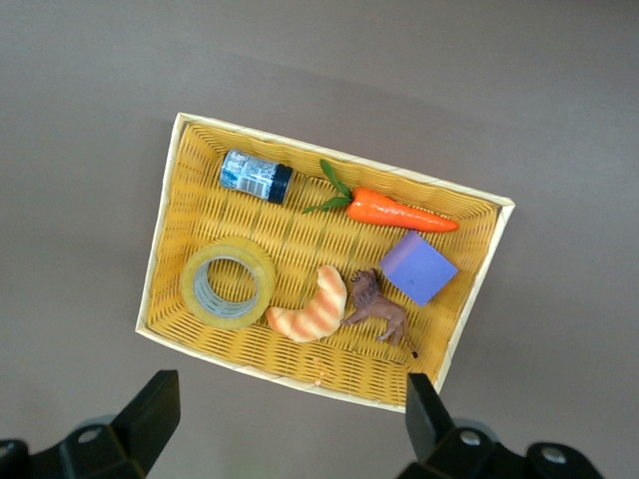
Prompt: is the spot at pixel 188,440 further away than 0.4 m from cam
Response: Yes

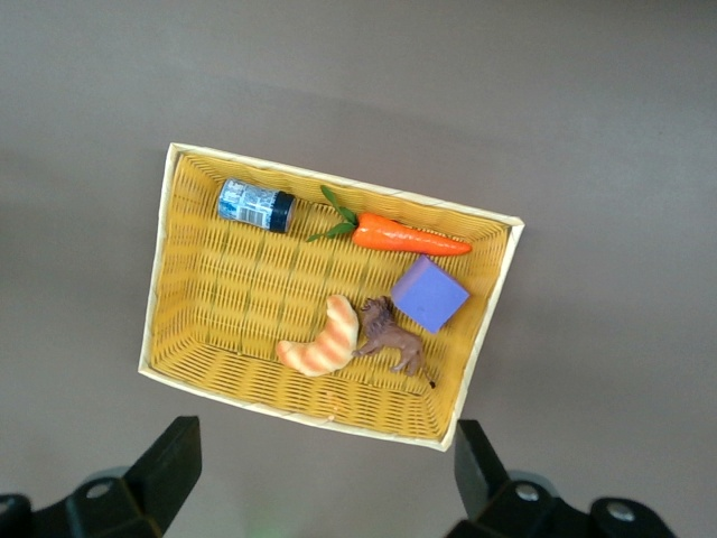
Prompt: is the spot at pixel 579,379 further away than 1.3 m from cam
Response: No

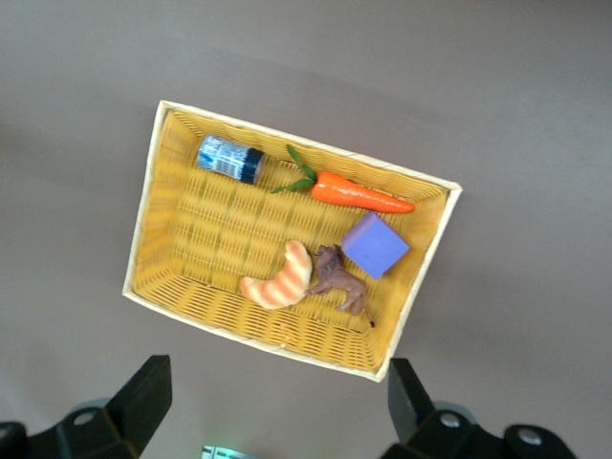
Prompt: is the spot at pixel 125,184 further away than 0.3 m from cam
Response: Yes

